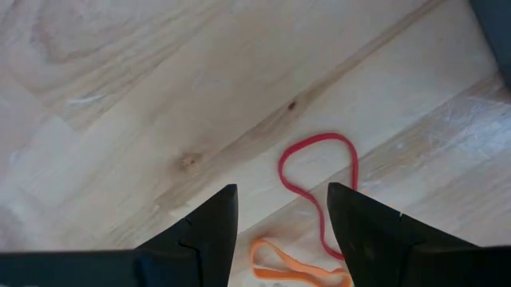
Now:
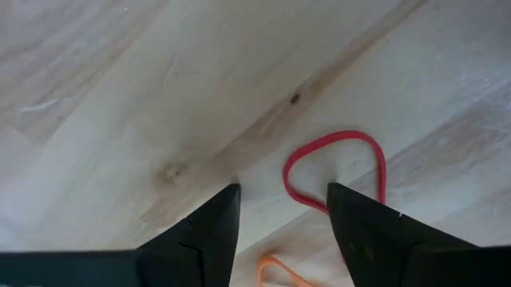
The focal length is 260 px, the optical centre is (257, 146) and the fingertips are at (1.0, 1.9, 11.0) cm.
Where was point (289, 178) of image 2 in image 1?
[283, 170]
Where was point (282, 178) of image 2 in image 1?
[277, 169]
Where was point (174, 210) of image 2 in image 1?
[185, 194]
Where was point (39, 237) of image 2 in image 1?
[60, 216]
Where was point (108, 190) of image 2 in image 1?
[129, 176]
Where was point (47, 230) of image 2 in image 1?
[68, 210]
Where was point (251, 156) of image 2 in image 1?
[254, 150]
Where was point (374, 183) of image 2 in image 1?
[349, 177]
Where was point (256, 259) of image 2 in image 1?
[250, 241]
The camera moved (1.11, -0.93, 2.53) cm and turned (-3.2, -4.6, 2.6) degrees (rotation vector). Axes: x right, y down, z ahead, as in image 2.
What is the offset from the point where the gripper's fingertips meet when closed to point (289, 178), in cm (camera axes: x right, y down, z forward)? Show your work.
Match in image 1: (283, 170)
Lens distortion: small
Corrected for the turn = (283, 170) rotated by (3.2, 4.6, -2.6) degrees = (305, 154)
Parallax in y = 154 - 178 = -24 px
Pixels from centre = 154 - 146 = 8 px
Depth = (focal length * move down - pixels from centre * move ahead) / parallax = (260 * (-0.93) - 8 * 2.53) / (-24) = (-241.8 - 20.24) / (-24) = -262.04 / (-24) = 10.9 cm
Right of the camera = (x - centre x) * depth / focal length = (289 - 257) * 10.9 / 260 = 1.3 cm
Down from the camera = (y - centre y) * depth / focal length = (178 - 146) * 10.9 / 260 = 1.3 cm
Offset = (right, down, depth) - fingertips = (1.3, 1.3, 10.9) - (1.0, 1.9, 11.0) = (0.3, -0.6, -0.1) cm
Is that point where the fingertips would close? yes
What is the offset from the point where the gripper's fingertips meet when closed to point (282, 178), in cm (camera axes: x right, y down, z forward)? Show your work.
Match in image 1: (277, 169)
Lens distortion: small
Corrected for the turn = (277, 169) rotated by (3.2, 4.6, -2.6) degrees = (299, 153)
Parallax in y = 153 - 178 = -25 px
Pixels from centre = 153 - 146 = 7 px
Depth = (focal length * move down - pixels from centre * move ahead) / parallax = (260 * (-0.93) - 7 * 2.53) / (-25) = (-241.8 - 17.71) / (-25) = -259.51 / (-25) = 10.4 cm
Right of the camera = (x - centre x) * depth / focal length = (282 - 257) * 10.4 / 260 = 1.0 cm
Down from the camera = (y - centre y) * depth / focal length = (178 - 146) * 10.4 / 260 = 1.3 cm
Offset = (right, down, depth) - fingertips = (1.0, 1.3, 10.4) - (1.0, 1.9, 11.0) = (0.0, -0.6, -0.6) cm
Is that point where the fingertips would close? yes
